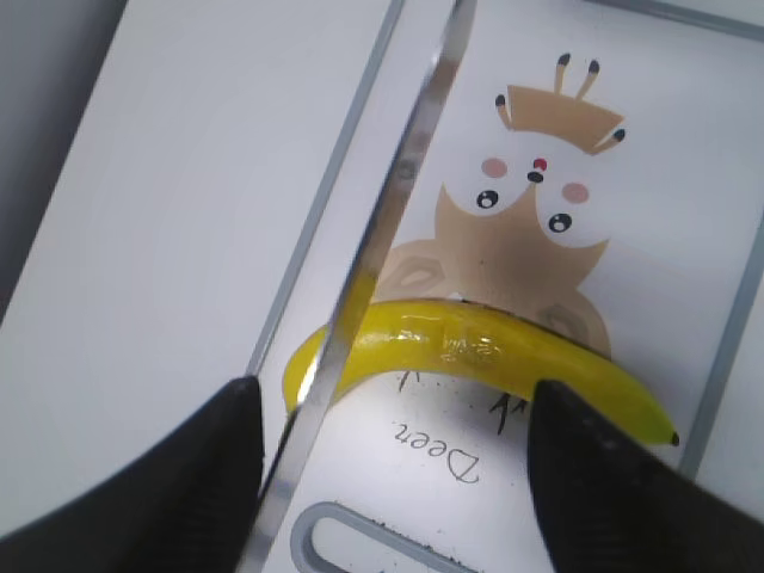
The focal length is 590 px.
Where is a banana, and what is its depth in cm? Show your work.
Pixel: (476, 352)
Edge pixels: (354, 343), (640, 385)
Size in pixels = √((640 − 354)² + (385 − 343)²) = 289 px
Real size ≈ 13.2 cm
Depth = focal length × real size / size in pixels = 590 × 13.2 / 289 = 26.9 cm
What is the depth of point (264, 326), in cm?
33.3
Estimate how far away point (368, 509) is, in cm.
30.5
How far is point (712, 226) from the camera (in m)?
0.291
